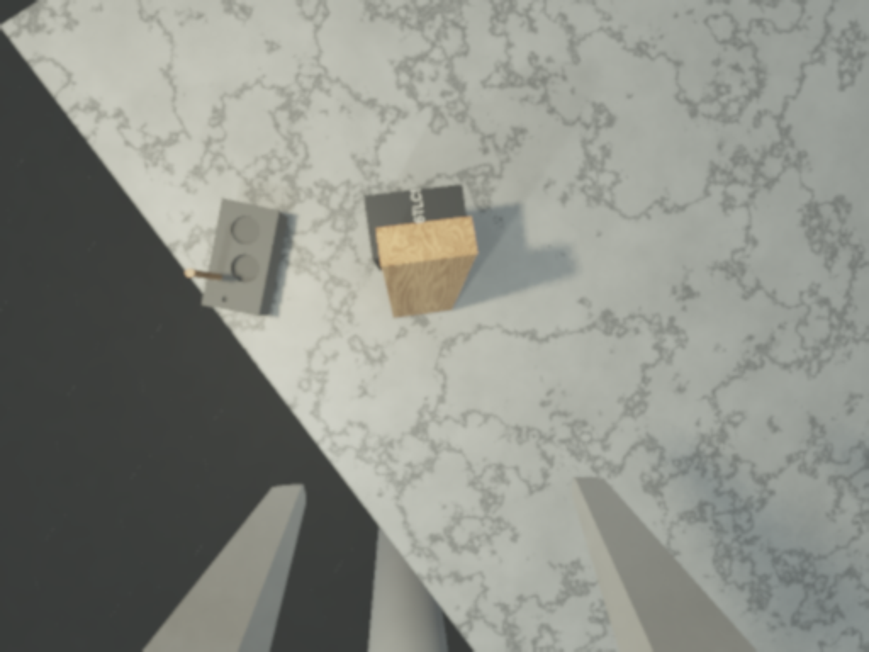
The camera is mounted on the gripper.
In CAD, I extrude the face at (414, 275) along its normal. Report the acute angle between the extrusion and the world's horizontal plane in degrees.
12°

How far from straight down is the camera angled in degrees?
5°

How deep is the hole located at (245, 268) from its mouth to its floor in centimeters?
0.7 centimeters

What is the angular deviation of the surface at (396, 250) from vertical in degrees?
78°

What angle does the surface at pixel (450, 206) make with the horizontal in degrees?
0°

